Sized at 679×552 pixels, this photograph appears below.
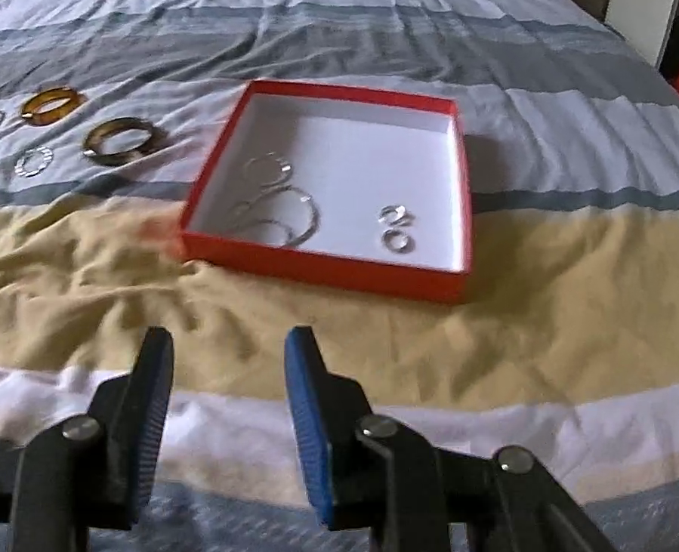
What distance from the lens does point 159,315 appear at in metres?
0.29

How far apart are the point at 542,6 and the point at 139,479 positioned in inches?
38.27

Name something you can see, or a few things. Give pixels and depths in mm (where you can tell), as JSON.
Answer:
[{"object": "small silver bangle", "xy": [32, 161]}, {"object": "amber bangle", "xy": [51, 106]}, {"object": "brown bangle", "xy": [118, 140]}, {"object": "red box", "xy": [311, 273], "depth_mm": 316}]

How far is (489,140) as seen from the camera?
437mm

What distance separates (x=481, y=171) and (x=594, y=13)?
1703 mm

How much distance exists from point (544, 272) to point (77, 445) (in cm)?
35.2

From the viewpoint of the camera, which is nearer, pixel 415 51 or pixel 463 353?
pixel 463 353

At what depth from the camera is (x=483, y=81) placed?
0.51m

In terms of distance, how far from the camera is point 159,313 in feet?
0.95

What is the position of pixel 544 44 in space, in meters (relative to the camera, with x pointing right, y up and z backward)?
(0.341, 0.336, -0.610)

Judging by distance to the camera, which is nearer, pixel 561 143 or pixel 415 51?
pixel 561 143

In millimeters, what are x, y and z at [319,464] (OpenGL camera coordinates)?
(-2, -35, -81)

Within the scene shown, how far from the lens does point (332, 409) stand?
0.301ft

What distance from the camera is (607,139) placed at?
453 millimetres

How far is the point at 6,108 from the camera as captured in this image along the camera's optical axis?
1.447 feet

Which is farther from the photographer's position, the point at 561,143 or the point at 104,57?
the point at 104,57

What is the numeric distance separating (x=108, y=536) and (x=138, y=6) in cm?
78.5

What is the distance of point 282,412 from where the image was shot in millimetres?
261
